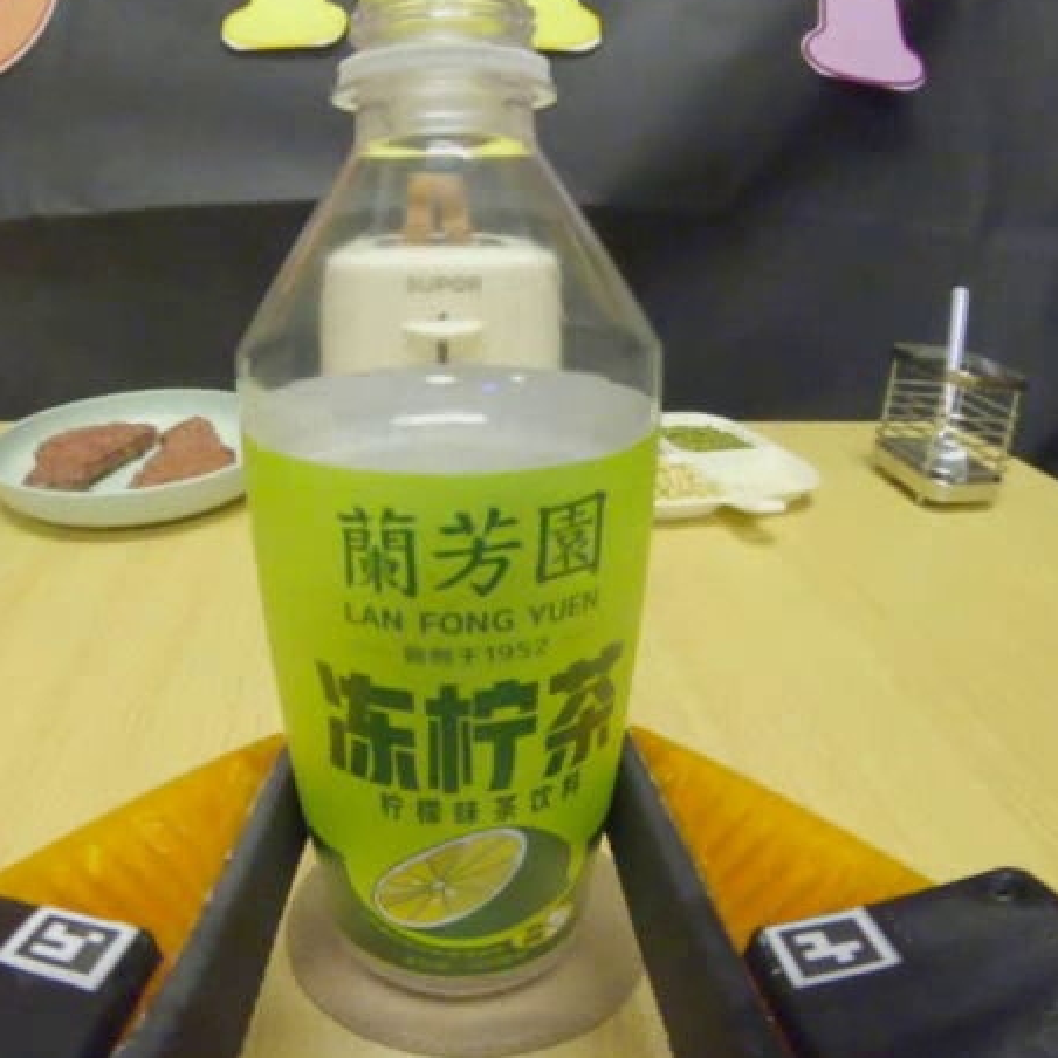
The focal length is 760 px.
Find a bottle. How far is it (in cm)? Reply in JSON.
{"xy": [450, 359], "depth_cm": 9.2}
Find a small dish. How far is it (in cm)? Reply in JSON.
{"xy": [106, 506], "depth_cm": 34.6}
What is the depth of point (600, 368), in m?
0.10
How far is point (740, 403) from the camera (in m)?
0.68
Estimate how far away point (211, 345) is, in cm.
60.7
